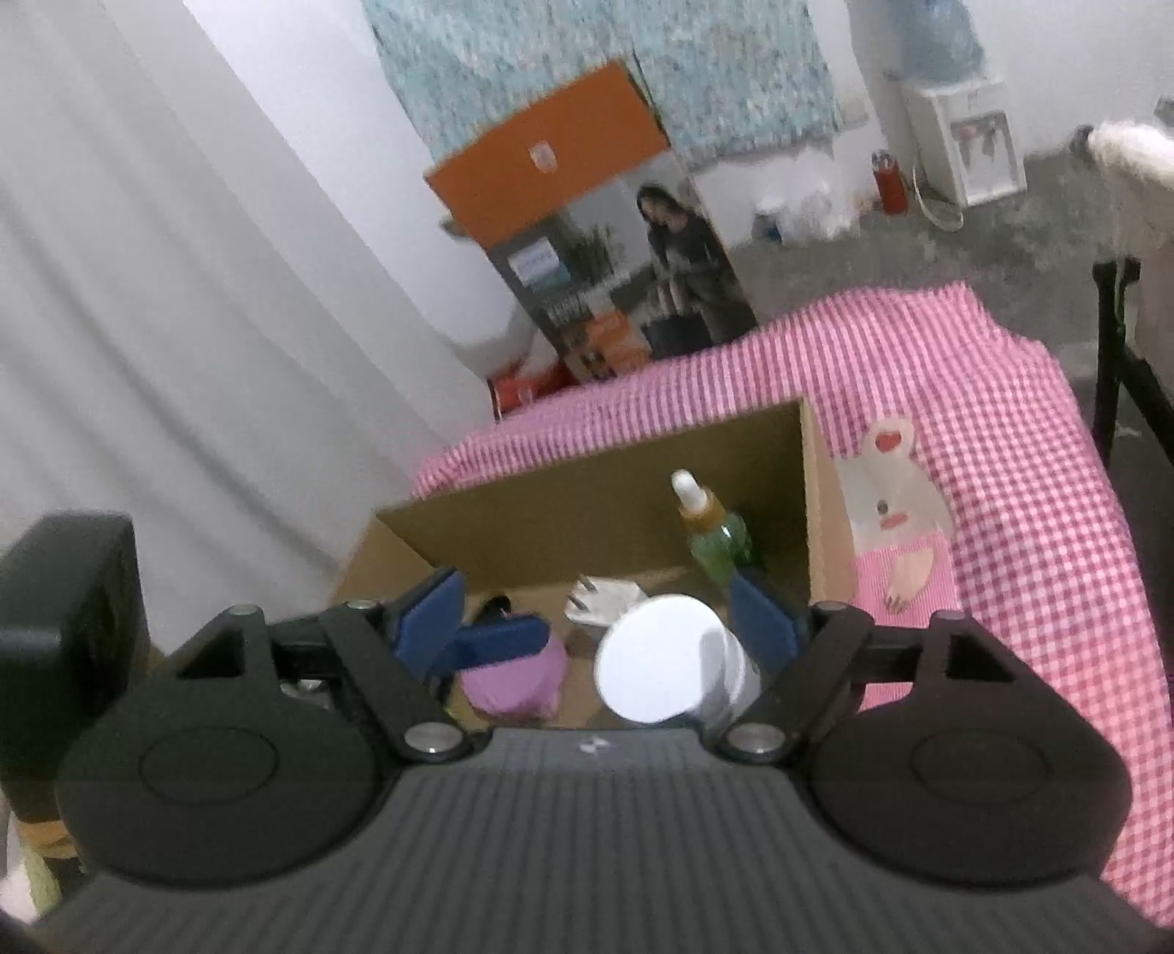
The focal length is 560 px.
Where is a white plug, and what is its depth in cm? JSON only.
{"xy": [602, 599], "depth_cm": 29.7}
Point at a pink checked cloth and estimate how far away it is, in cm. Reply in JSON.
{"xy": [990, 456], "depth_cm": 25.9}
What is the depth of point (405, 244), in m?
1.39
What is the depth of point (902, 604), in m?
0.25
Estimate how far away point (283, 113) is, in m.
1.05
